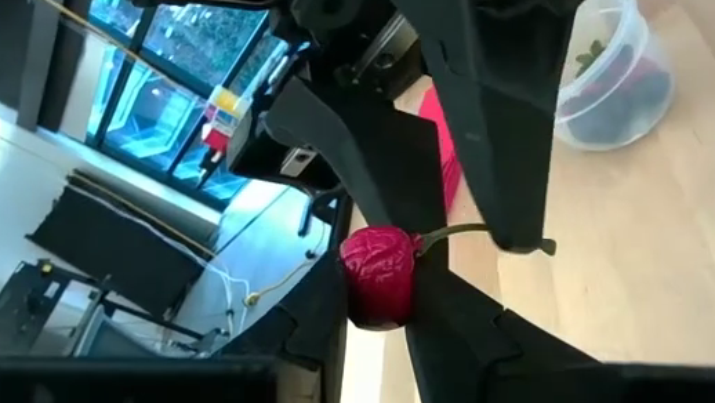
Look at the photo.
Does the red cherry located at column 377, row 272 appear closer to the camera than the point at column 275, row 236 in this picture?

Yes.

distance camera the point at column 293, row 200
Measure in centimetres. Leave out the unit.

351.6

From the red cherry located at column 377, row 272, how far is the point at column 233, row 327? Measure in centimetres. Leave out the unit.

341.8

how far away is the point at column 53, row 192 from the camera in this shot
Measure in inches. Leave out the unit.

153.6

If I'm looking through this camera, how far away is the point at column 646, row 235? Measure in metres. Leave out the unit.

0.290

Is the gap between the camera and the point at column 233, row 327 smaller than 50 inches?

No.

